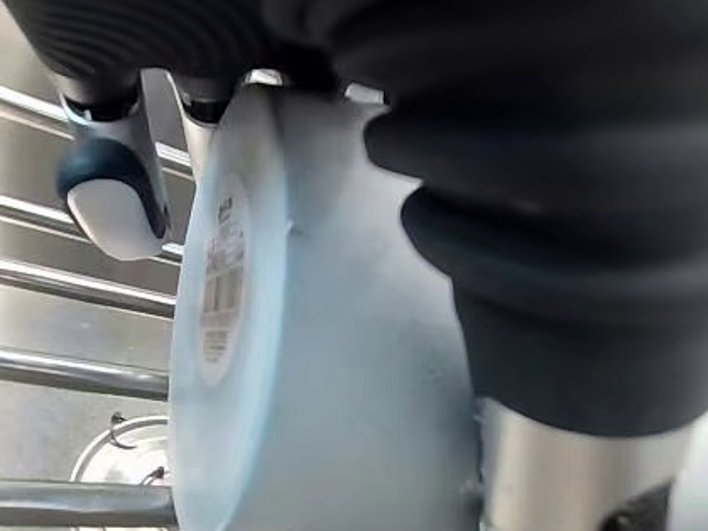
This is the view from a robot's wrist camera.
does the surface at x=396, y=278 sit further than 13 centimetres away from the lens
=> No
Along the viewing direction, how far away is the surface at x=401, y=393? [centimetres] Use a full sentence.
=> The surface at x=401, y=393 appears at a camera distance of 8.3 centimetres.
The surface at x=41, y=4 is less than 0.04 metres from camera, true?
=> No
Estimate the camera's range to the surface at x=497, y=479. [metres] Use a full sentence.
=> The distance from the camera to the surface at x=497, y=479 is 0.080 metres.
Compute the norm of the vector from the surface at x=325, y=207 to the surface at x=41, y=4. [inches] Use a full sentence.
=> The straight-line distance between the surface at x=325, y=207 and the surface at x=41, y=4 is 2.1 inches.
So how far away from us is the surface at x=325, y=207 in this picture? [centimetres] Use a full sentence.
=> The surface at x=325, y=207 has a depth from the camera of 8.3 centimetres.
